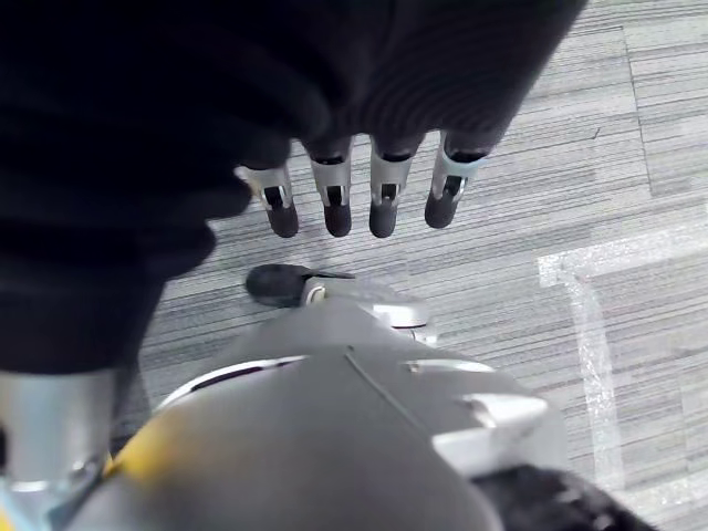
[request] Say the depth of the surface at x=517, y=230. Roughly is fine. Spell it out.
[reply] Twenty-four inches
[request] I want the one farther from the camera, the surface at x=374, y=94 or the surface at x=271, y=395.
[reply] The surface at x=271, y=395
[request] ok so the surface at x=529, y=201 and the surface at x=118, y=387, which one is further away from the camera in this shot
[reply] The surface at x=529, y=201
[request] Range to the surface at x=346, y=132? Roughly is fine. Spell it out.
[reply] Three inches
[request] Compute the depth of the surface at x=236, y=298 in camera coordinates. Roughly is fine. Spell it out.
[reply] Twenty-three inches
[request] Distance of the surface at x=118, y=387 relative to the surface at x=374, y=94? Roughly is fine. Spell it out.
[reply] Three inches
